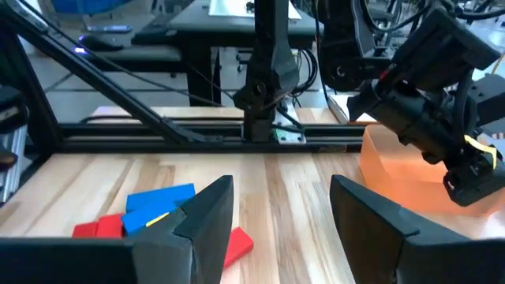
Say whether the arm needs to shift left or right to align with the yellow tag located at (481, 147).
right
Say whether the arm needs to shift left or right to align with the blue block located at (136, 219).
left
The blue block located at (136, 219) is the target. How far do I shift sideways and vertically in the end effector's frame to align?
6.1 inches to the left, 5.4 inches down
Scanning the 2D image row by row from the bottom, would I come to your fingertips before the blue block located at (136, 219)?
no
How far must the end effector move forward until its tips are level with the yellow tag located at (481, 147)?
6.3 inches
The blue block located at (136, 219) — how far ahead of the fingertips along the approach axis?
6.1 inches
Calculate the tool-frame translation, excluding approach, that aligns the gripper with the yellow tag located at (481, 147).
9.2 inches to the right, 1.8 inches down
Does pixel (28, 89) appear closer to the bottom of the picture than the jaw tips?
no
